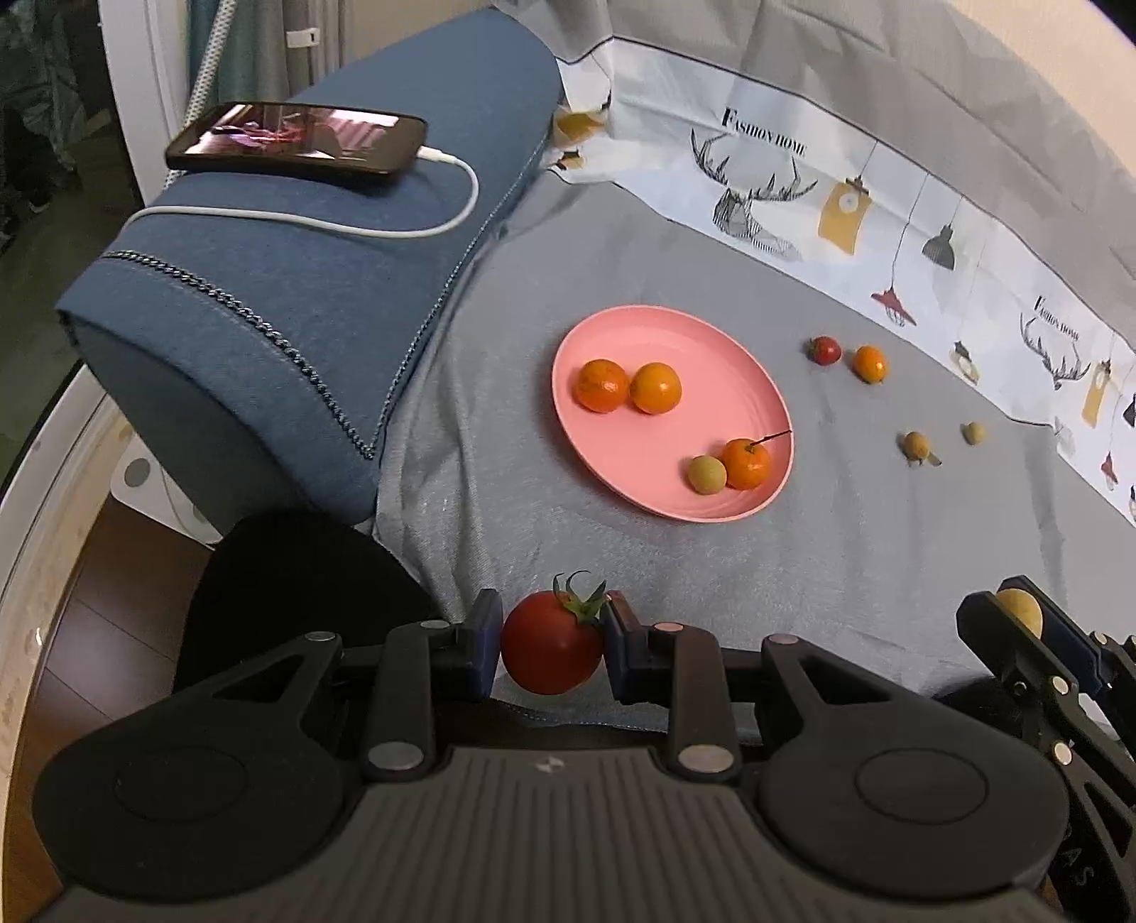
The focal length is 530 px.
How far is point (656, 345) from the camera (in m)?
0.43
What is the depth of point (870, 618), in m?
0.36
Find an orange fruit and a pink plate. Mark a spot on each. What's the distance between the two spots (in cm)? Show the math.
Orange fruit: at (657, 389), depth ≈ 37.8 cm
Pink plate: at (637, 453), depth ≈ 38.1 cm
Difference across the image ≈ 4.9 cm
Depth difference = 38.1 − 37.8 = 0.3 cm
Total distance = √(difference across the image² + depth difference²) = √(4.9² + 0.3²) = 4.9 cm
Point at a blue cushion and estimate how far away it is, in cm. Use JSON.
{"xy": [317, 351], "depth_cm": 23.0}
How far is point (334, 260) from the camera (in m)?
0.24
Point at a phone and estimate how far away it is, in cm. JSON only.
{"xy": [293, 139], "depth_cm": 23.7}
